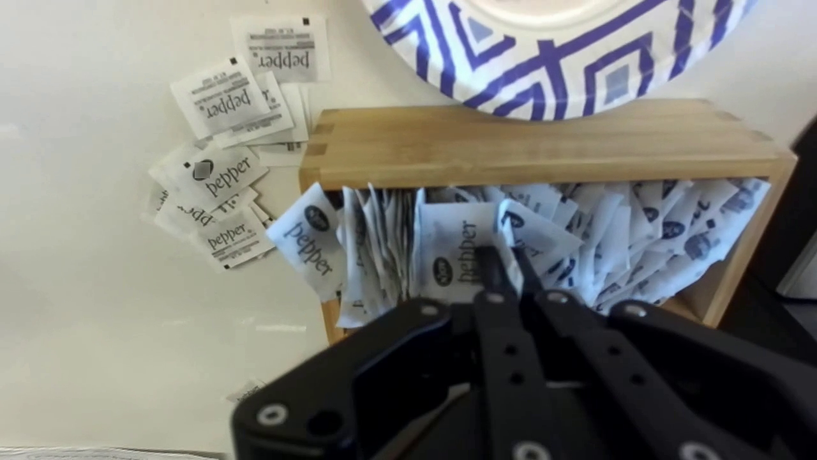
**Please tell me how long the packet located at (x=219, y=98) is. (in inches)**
~1.5 inches

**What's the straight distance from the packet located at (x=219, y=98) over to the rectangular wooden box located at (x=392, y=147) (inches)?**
~3.5 inches

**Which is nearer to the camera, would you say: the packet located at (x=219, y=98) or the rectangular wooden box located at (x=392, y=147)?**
The rectangular wooden box

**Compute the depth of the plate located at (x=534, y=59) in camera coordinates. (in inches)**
~7.2 inches

